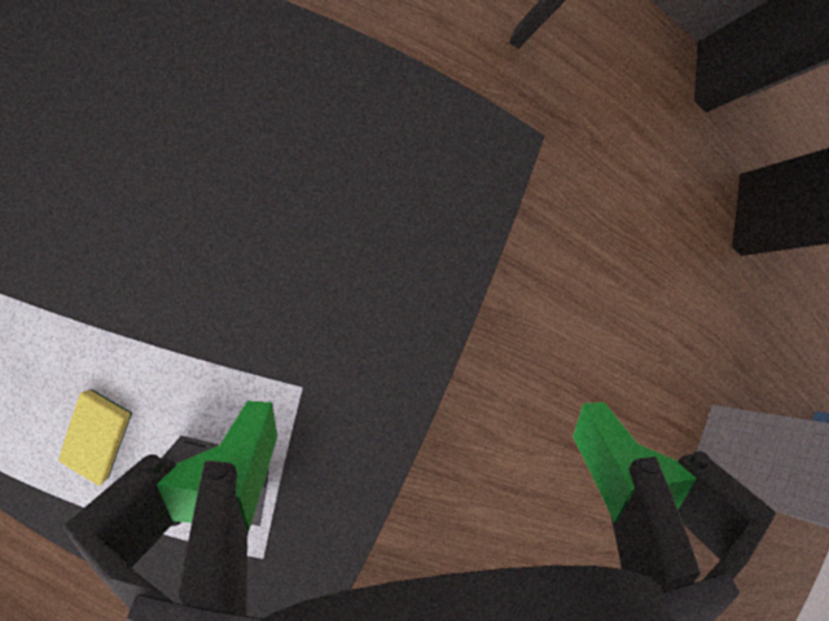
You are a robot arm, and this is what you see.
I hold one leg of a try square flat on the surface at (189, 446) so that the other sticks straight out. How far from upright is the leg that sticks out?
approximately 89 degrees
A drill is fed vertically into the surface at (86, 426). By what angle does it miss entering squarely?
approximately 0 degrees
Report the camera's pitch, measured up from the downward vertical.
approximately 17 degrees
